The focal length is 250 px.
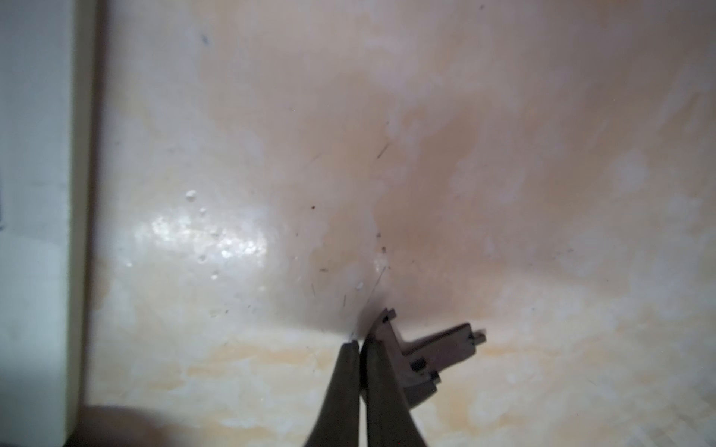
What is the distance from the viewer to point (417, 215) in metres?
0.085

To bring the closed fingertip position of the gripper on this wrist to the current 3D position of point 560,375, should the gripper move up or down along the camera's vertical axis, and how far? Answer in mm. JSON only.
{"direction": "down", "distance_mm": 25}

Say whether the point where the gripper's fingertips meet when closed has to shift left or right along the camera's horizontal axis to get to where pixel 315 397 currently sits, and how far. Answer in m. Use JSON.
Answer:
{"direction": "left", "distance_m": 0.021}

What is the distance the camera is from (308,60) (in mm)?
65

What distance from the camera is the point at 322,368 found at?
10.9cm

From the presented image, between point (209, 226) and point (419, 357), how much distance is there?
0.095 meters

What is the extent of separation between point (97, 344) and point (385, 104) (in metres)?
0.127

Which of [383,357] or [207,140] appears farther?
[383,357]

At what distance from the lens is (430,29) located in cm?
6.5

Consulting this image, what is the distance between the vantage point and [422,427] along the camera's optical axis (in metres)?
0.135

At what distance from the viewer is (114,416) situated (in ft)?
0.347

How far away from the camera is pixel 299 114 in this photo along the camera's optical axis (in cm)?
6.9

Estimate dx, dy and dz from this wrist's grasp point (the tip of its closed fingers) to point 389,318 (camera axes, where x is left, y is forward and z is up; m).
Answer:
(-0.011, 0.004, 0.014)

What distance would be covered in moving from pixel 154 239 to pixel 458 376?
0.449ft

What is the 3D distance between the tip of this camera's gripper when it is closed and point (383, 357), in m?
0.011

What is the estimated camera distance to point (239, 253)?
0.083 m

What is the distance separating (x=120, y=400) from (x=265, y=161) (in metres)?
0.115

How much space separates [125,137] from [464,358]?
0.472 ft

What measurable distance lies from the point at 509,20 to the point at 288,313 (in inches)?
4.34

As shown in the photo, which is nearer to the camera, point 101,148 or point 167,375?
point 101,148

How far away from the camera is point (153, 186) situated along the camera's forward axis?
0.072 metres

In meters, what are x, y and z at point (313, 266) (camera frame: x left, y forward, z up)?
(0.017, 0.089, -0.015)

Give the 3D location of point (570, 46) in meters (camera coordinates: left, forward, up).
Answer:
(-0.059, 0.070, 0.046)

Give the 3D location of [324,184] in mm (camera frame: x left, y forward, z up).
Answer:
(11, 78, 10)
